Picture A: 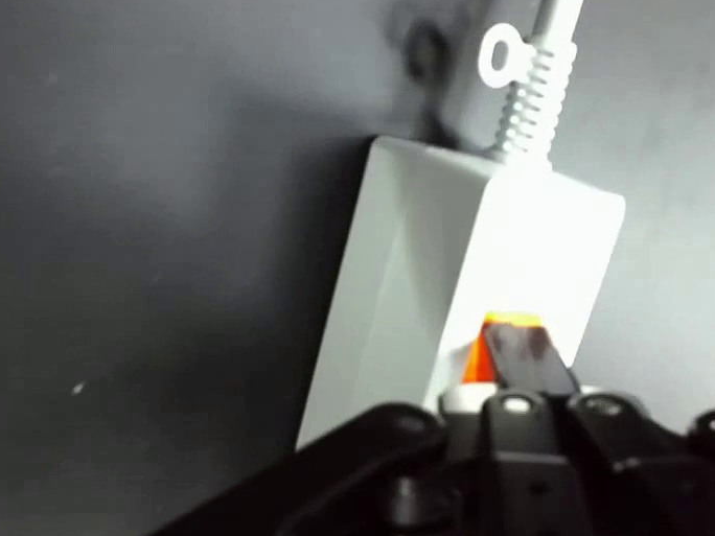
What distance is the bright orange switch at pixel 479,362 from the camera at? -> 0.161 metres
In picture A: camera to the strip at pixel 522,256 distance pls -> 0.162 metres
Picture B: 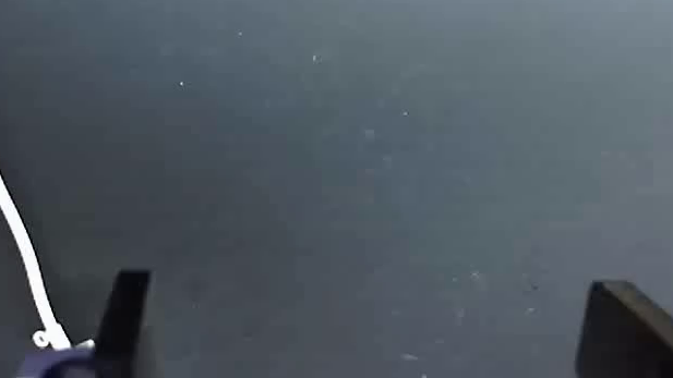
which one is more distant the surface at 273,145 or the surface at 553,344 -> the surface at 553,344
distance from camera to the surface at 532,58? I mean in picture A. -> 0.168 metres
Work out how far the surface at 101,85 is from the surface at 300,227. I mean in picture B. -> 0.188 metres
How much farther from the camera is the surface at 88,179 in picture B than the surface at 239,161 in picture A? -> 0.436 metres
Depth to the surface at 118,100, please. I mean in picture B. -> 0.575 metres
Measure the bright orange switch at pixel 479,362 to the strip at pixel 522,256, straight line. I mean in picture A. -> 0.024 metres
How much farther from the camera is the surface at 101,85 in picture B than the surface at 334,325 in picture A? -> 0.390 metres
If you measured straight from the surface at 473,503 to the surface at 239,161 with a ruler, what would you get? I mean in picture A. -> 0.079 metres
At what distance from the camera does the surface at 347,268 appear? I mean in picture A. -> 0.177 metres
